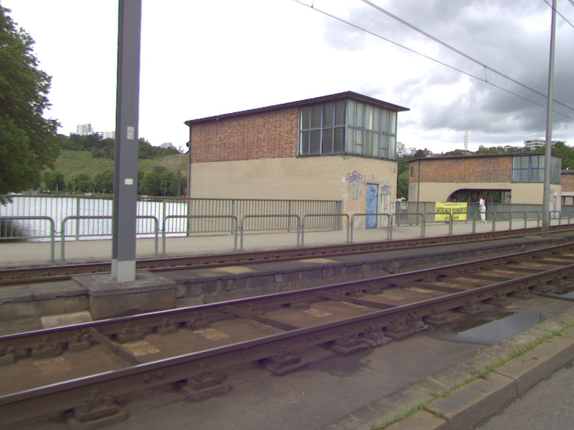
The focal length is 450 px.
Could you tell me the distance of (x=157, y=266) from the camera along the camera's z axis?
849 centimetres

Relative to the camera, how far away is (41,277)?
7315 mm

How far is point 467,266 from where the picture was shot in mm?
8871

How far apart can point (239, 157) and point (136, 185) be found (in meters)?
18.0

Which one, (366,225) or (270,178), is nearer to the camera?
(366,225)

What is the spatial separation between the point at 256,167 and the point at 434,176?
93.9ft

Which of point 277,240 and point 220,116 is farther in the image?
point 220,116

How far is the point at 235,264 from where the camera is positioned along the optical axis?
26.0ft

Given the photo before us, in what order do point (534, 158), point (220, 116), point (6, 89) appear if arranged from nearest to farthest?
point (220, 116) < point (534, 158) < point (6, 89)

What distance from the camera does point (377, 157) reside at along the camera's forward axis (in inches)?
785

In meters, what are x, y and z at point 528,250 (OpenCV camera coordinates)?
(5.78, 0.82, 10.97)

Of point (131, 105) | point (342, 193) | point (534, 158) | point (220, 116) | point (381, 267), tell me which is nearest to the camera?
point (131, 105)

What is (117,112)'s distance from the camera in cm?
557

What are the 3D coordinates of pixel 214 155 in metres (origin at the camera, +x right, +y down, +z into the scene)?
(-4.13, -3.25, 25.05)

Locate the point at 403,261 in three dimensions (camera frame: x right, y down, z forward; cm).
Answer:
(228, 88, 891)

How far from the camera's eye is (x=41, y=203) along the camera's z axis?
1143cm

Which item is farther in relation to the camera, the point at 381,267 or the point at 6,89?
the point at 6,89

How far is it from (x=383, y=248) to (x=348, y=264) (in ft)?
9.60

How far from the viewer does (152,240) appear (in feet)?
41.2

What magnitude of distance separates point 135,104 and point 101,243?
23.2ft

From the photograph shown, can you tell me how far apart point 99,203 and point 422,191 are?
127 ft

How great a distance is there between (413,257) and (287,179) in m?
12.3

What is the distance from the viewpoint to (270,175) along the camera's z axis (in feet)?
71.5
